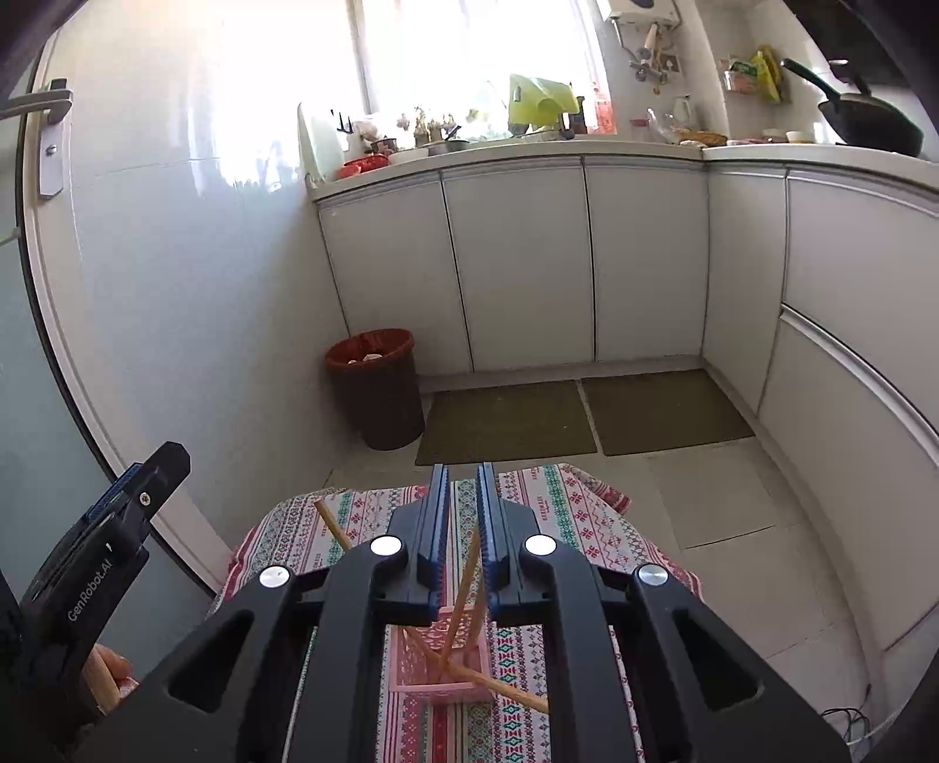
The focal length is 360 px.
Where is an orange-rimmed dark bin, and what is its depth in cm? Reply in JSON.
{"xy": [380, 395], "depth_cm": 95.9}
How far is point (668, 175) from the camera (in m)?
0.787
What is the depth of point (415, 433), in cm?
108.1
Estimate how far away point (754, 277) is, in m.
0.669
